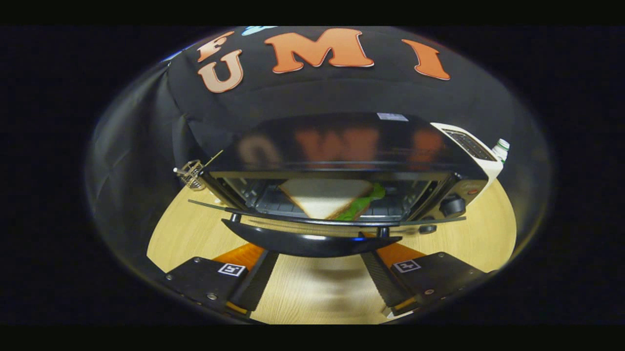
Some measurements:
does point x=218, y=259 sit further than 20 cm away from the lens
no
Where in the image do you see a toaster oven, and how far from the camera (in cm)?
x=342, y=160, 16.3 cm
Estimate the distance between the camera and the sandwich.
25.2 cm
